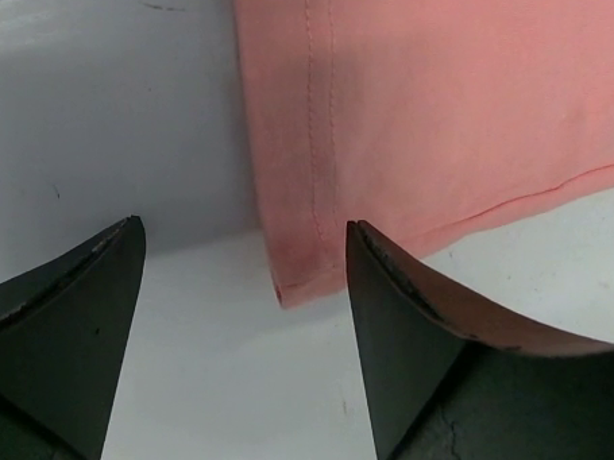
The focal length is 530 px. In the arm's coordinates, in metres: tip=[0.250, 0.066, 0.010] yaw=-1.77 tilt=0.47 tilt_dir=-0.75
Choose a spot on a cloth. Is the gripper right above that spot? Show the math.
Cloth: at (467, 14)
Where the gripper would land: (234, 211)
Gap right in the picture ≈ 0.068 m
Gap up in the picture ≈ 0.054 m
Picture right, in the arm's axes = (cos(yaw), sin(yaw)) = (cos(-1.77), sin(-1.77)) = (-0.198, -0.980)
Picture up, in the arm's axes = (-sin(yaw), cos(yaw)) = (0.980, -0.198)
Move = gap right · picture right + gap up · picture up = 0.068 · (-0.198, -0.980) + 0.054 · (0.980, -0.198) = (0.039, -0.077) m
Target = tip + move = (0.250, 0.066) + (0.039, -0.077) = (0.289, -0.011) m
Distance to move = √(0.039² + (-0.077)²) = 0.086 m
Lined up (within 0.02 m)? 0.086 ≥ 0.02, so no
